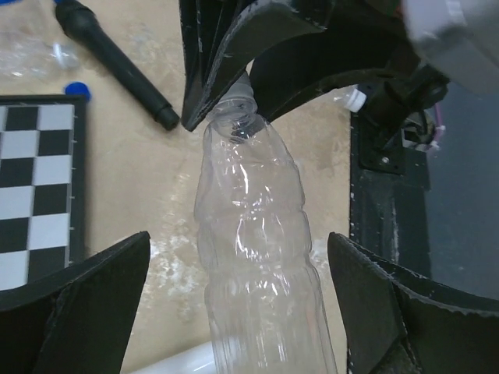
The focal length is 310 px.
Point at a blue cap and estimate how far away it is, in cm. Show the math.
Pixel: (75, 87)
Endpoints: (67, 86), (90, 93)
Apparent span = √((90 - 67)² + (93 - 86)²) = 24 px
Physical span ≈ 2.9 cm
Depth = focal length × physical span / apparent span = 310 × 2.9 / 24 = 37.5 cm
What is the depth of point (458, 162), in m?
0.48
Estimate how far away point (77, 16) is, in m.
0.40
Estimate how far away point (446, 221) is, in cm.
42.9
